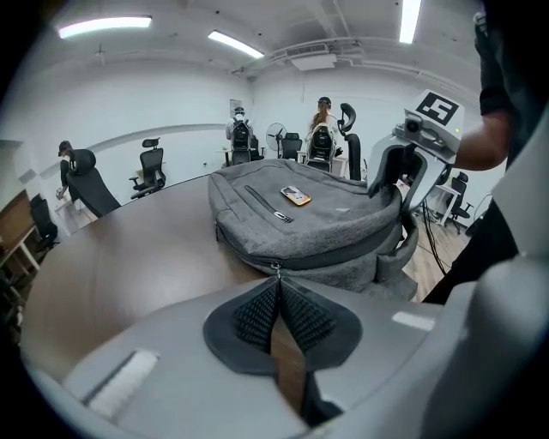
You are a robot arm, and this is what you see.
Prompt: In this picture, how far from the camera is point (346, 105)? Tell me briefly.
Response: Roughly 0.58m.

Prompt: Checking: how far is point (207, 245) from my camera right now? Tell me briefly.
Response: About 0.21m from the camera.

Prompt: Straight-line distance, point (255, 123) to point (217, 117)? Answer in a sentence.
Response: My estimate is 1.26m.

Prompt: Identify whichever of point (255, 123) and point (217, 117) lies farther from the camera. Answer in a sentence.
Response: Point (255, 123) is further.

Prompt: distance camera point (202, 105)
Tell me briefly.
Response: 2.34m from the camera.

